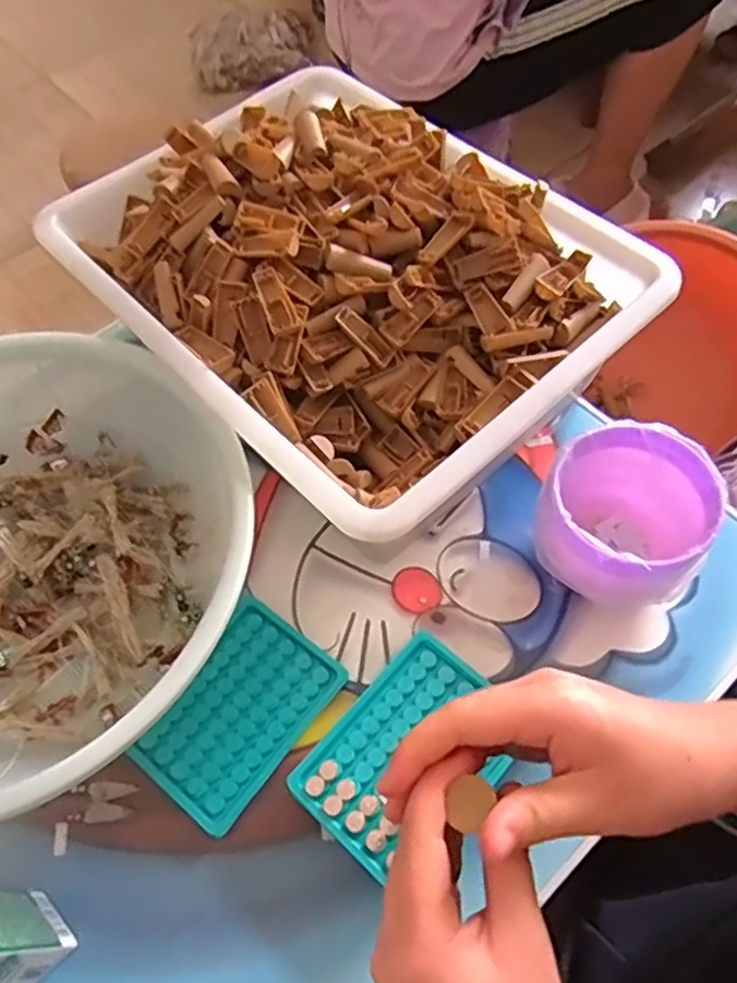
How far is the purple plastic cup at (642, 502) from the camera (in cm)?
49.0
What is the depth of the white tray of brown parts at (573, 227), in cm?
53.9
